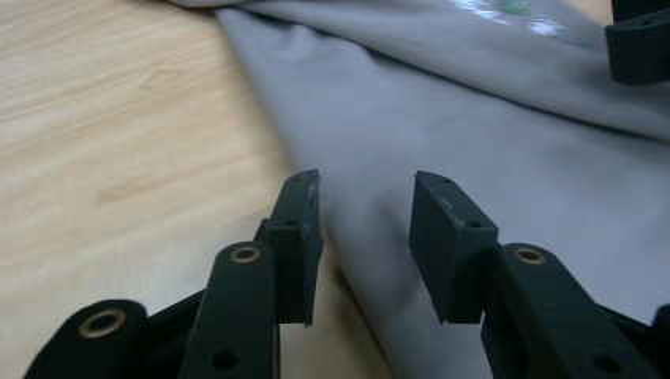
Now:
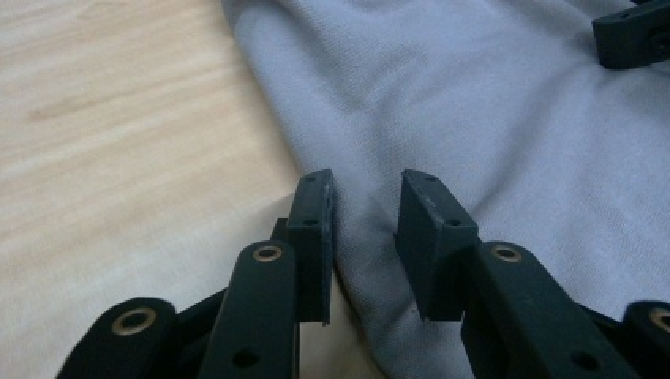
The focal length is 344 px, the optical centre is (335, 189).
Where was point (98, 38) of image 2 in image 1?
[159, 111]
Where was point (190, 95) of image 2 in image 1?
[248, 180]
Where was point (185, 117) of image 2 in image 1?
[244, 205]
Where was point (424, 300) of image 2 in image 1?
on the gripper
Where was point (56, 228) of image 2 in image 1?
hidden
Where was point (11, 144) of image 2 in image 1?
[82, 228]
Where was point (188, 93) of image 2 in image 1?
[246, 178]
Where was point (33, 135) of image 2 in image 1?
[101, 219]
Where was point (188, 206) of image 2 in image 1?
hidden
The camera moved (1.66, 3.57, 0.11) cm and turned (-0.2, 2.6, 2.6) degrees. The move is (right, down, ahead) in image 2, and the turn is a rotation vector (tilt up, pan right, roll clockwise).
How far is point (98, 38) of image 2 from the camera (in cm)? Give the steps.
Same point in image 1: (159, 111)
Lens distortion: small
With the camera's turn undone = (159, 111) rotated by (0.2, -2.6, -2.6) degrees = (135, 116)
Disparity in y = 116 − 38 = 78 px
Pixels from centre = 116 − 189 = -73 px
Depth = (focal length × move down − pixels from centre × move ahead) / disparity = (344 × 3.57 − (-73) × 0.11) / 78 = (1228.08 − (-8.03)) / 78 = 1236.11 / 78 = 15.8 cm
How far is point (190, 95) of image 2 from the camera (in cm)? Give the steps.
Same point in image 1: (248, 180)
Lens distortion: small
With the camera's turn undone = (248, 180) rotated by (0.2, -2.6, -2.6) degrees = (231, 183)
Disparity in y = 183 − 95 = 88 px
Pixels from centre = 183 − 189 = -6 px
Depth = (focal length × move down − pixels from centre × move ahead) / disparity = (344 × 3.57 − (-6) × 0.11) / 88 = (1228.08 − (-0.66)) / 88 = 1228.74 / 88 = 14.0 cm
